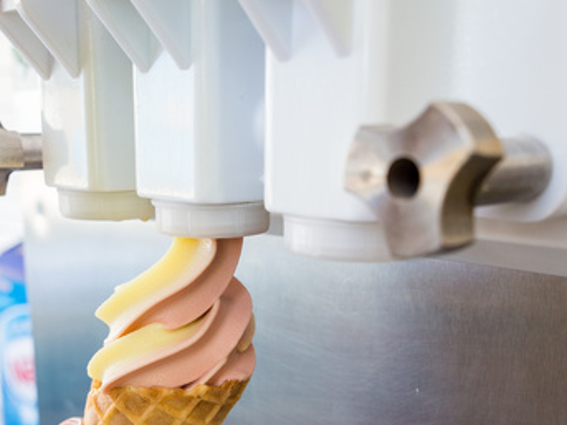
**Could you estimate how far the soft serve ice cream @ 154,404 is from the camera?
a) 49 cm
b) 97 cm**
a

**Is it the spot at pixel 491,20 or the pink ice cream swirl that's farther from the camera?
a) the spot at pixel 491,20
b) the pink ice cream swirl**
b

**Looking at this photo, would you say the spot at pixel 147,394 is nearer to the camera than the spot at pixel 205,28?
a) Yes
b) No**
b

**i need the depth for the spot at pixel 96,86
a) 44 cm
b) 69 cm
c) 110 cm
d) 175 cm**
a

